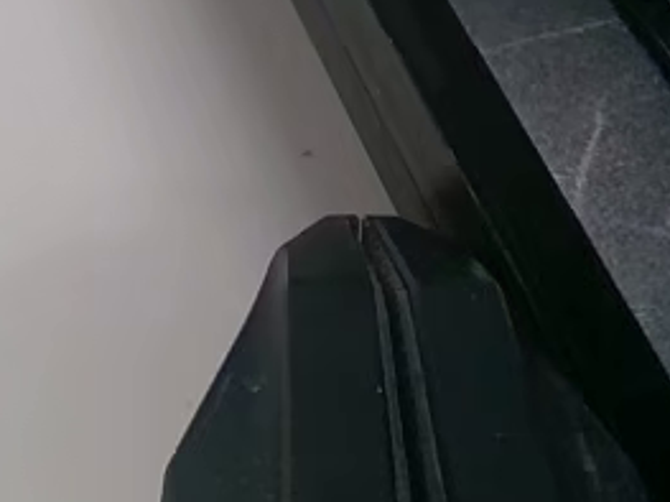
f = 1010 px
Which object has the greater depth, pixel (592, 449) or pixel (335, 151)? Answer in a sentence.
Of the pair pixel (592, 449) and pixel (335, 151), the one farther out is pixel (335, 151).
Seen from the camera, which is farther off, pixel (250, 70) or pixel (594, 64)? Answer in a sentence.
Comparing how far pixel (250, 70) and pixel (594, 64) are from the camera, the farther is pixel (250, 70).
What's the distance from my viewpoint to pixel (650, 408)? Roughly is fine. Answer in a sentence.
From the lens, pixel (650, 408) is about 75 mm away.
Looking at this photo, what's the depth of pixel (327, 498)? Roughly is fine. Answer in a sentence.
From the lens, pixel (327, 498) is about 62 mm away.
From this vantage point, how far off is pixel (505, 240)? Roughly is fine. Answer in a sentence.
The range from the camera to pixel (505, 240) is 83 mm.
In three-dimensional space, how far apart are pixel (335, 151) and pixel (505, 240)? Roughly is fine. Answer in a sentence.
The distance of pixel (335, 151) from pixel (505, 240) is about 38 mm.
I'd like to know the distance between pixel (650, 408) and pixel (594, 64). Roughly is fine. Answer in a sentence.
A straight line from pixel (650, 408) to pixel (594, 64) would be 28 mm long.
